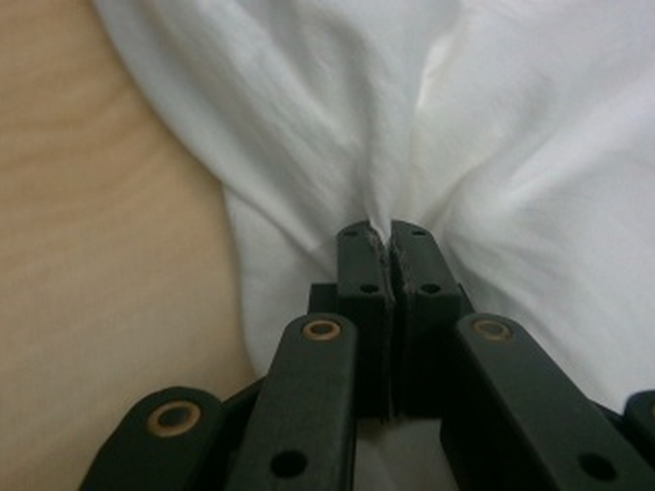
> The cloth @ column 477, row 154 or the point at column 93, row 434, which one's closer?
The point at column 93, row 434 is closer.
